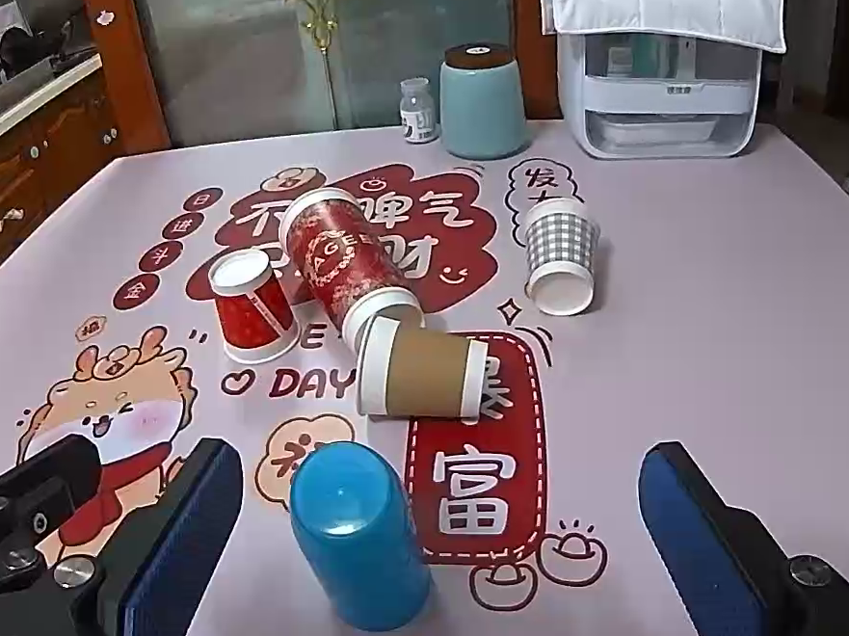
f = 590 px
Question: Compute the real length of the small red cup at (256, 317). Measure in cm.
Answer: 9.5 centimetres, roughly.

Question: 4 centimetres of clearance, enough for the small red cup at (256, 317)? Reply YES or NO.
Answer: NO

Question: What is the Euclidean distance between the tall red patterned cup at (331, 243) and the blue cup at (353, 526) in cm?
Answer: That's roughly 28.8 centimetres.

